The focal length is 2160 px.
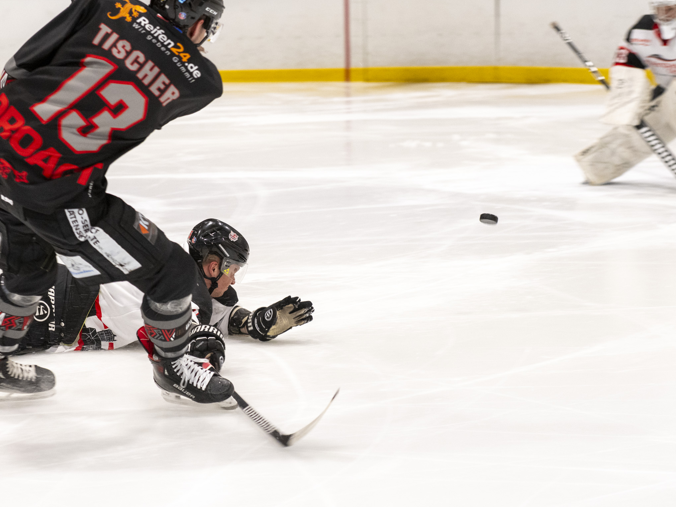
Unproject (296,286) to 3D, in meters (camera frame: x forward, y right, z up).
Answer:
(7.73, -0.15, -0.12)

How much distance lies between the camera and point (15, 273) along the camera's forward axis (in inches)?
199

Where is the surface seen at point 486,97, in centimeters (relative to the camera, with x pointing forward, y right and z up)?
(2041, 140, 147)

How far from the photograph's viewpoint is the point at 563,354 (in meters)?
6.16

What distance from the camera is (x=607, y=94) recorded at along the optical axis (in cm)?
2013

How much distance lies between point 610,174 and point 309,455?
708 cm

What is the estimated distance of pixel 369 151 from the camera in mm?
14257

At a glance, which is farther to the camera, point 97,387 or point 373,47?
point 373,47

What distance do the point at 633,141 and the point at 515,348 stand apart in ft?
17.5

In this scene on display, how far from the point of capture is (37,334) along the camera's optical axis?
5958 millimetres

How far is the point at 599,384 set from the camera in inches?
221

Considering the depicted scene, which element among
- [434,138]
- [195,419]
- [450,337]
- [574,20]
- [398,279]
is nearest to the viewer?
[195,419]

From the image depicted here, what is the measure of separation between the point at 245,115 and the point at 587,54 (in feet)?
16.6

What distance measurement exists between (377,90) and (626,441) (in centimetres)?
1735

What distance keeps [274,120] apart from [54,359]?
11.5 m

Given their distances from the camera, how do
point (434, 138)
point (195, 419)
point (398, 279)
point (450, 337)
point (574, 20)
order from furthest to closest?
1. point (574, 20)
2. point (434, 138)
3. point (398, 279)
4. point (450, 337)
5. point (195, 419)

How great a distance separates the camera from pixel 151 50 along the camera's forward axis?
4.43 meters

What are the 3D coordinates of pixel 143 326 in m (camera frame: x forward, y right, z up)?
(5.28, -0.47, -0.18)

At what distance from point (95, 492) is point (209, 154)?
32.7 feet

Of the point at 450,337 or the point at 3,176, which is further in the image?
the point at 450,337

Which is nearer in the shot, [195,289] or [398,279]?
[195,289]

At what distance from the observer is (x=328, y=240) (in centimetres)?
918

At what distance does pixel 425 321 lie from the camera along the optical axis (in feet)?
22.4
